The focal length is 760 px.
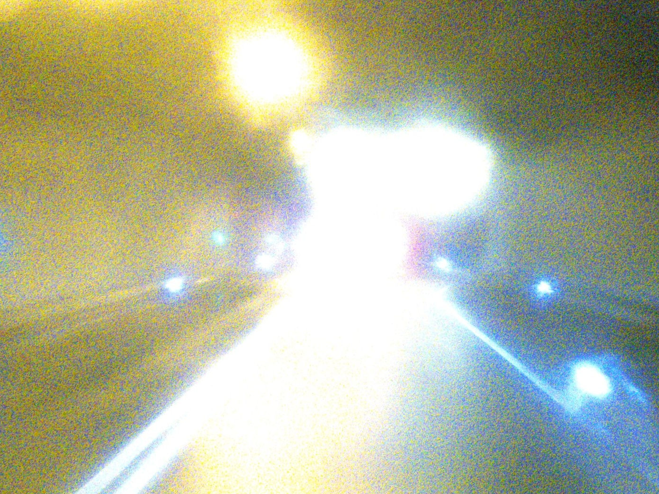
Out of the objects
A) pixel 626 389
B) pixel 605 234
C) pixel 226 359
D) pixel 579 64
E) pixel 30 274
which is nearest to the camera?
pixel 626 389

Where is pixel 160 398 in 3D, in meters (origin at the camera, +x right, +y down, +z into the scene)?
(-1.56, 1.34, 7.21)

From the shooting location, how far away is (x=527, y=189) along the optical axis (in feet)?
121

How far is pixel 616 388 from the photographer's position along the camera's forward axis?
724 cm

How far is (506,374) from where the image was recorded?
903 cm

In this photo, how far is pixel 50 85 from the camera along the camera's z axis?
51.3ft

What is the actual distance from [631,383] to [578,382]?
55 cm

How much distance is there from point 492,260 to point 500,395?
30625mm

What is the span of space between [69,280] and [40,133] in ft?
11.5

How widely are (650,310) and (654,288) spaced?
2.92m

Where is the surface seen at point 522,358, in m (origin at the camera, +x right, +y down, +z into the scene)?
(2.56, 1.41, 9.95)

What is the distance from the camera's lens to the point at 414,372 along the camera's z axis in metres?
37.6

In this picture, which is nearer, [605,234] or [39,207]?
[39,207]

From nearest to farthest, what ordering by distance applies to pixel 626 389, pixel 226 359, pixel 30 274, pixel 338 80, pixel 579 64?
1. pixel 626 389
2. pixel 226 359
3. pixel 579 64
4. pixel 30 274
5. pixel 338 80

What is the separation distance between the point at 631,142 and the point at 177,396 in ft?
49.1

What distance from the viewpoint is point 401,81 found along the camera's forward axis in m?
37.2

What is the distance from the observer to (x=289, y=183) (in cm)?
3783

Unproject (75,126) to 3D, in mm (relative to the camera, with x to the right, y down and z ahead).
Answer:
(-5710, -2597, 17674)

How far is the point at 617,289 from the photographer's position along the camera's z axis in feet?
67.0

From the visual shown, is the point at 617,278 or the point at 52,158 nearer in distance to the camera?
the point at 52,158

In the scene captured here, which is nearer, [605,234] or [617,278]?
[617,278]

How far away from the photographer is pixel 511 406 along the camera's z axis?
22.9ft

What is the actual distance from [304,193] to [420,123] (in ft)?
21.6
